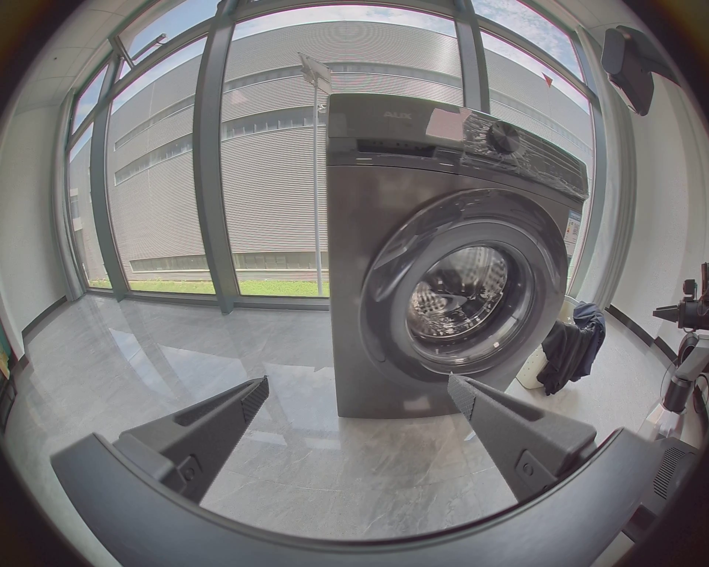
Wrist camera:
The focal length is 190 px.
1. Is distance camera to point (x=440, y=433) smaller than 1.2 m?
Yes
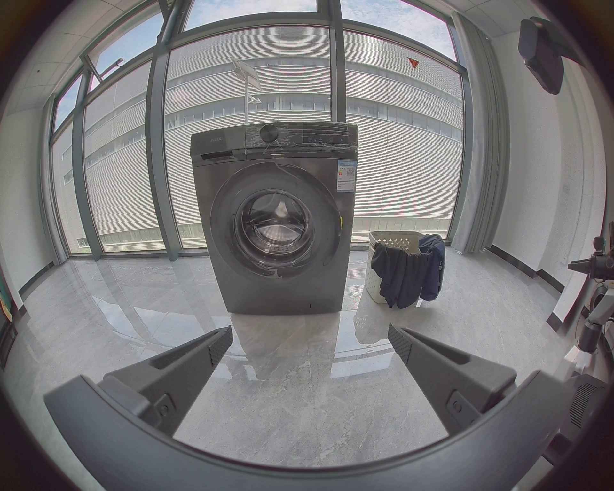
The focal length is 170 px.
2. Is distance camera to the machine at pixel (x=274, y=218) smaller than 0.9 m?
Yes
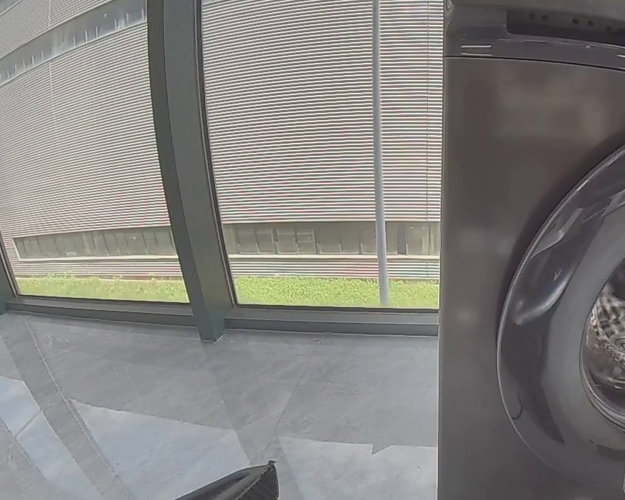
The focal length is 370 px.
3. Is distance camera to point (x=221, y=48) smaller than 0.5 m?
No
